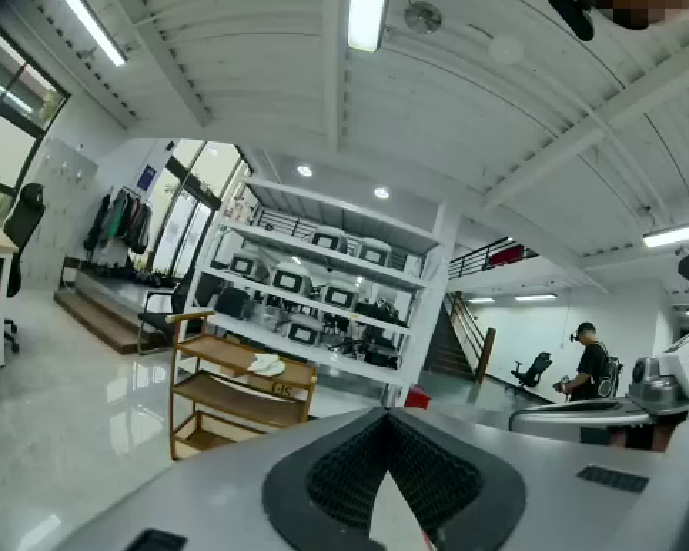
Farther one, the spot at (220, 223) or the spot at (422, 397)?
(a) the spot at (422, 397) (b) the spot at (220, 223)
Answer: b
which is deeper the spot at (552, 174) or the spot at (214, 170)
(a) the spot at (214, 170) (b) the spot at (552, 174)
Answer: a
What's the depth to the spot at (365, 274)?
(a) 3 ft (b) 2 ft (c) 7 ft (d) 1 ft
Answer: c
